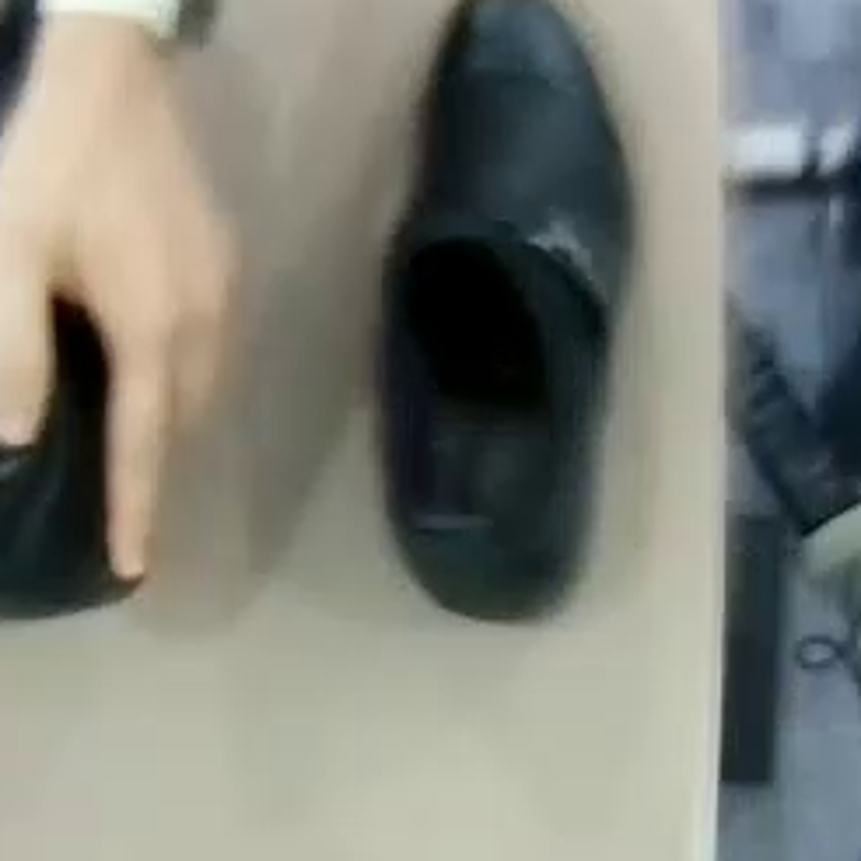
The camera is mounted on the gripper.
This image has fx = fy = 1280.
**Would you mind estimating how wide the shoe at (x=509, y=260) is? Reply in plain English.**
That'd be about 8 cm.

